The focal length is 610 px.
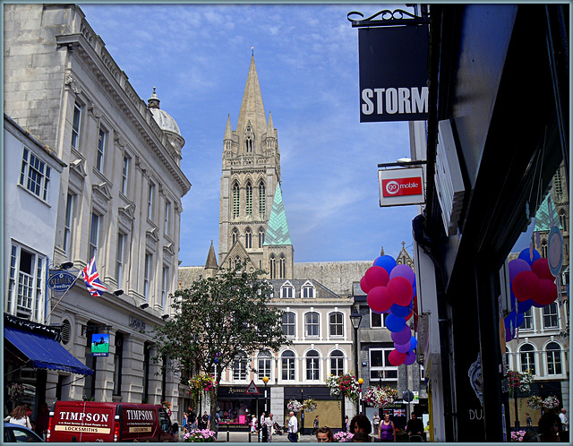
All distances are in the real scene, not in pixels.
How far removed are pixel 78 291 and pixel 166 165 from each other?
47.1 ft

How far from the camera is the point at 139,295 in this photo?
104 ft

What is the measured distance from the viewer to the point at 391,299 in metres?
12.5

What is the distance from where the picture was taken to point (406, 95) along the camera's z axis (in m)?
9.12

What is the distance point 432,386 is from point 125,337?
20.1 m

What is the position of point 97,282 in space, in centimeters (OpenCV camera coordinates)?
(-665, 209, 2158)

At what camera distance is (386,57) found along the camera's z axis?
930 cm

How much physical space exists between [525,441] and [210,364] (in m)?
23.1

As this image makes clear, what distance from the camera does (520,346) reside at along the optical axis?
561cm

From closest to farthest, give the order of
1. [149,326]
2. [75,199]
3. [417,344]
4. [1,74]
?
[1,74] → [417,344] → [75,199] → [149,326]

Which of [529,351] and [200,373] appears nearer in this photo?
[529,351]

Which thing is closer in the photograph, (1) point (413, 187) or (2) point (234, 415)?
(1) point (413, 187)

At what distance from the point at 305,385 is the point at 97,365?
32.4m

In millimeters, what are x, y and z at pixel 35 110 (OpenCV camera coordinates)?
(-9573, -4283, 23438)

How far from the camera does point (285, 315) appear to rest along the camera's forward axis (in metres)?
58.2

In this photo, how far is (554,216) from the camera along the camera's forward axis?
12.5ft

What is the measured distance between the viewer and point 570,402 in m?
3.67

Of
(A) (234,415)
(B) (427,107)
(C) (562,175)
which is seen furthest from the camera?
(A) (234,415)

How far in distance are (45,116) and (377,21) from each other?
17.5 m

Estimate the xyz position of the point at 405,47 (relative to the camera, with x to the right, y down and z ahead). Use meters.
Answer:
(1.81, -2.68, 9.37)

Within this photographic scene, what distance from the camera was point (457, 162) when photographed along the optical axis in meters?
6.16

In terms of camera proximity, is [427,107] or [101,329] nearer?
[427,107]

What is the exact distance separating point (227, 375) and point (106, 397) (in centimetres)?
3184
